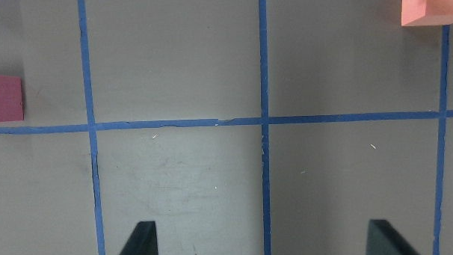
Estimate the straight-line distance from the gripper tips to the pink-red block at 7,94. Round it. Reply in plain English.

Measured at the fingertips, my distance to the pink-red block at 7,94 is 44 cm.

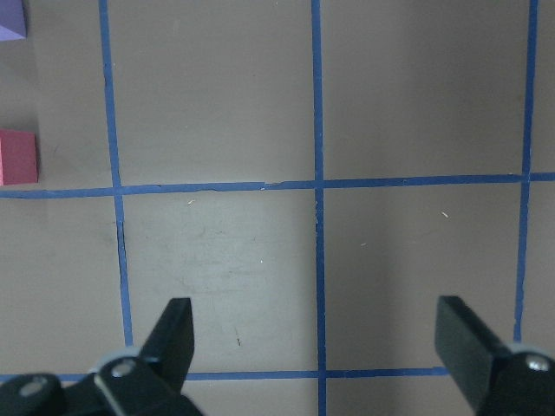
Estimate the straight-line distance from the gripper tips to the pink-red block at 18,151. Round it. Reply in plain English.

Measured at the fingertips, my distance to the pink-red block at 18,151 is 44 cm.

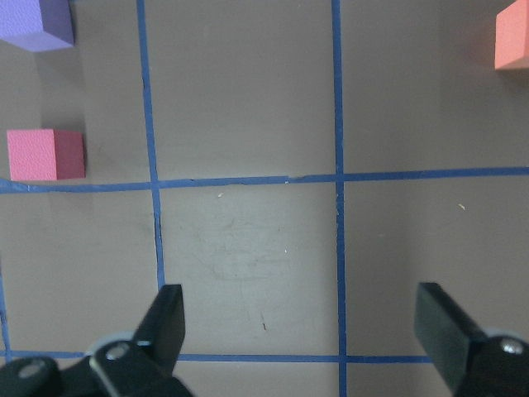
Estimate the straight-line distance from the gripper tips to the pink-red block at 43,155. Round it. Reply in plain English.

Measured at the fingertips, my distance to the pink-red block at 43,155 is 42 cm.

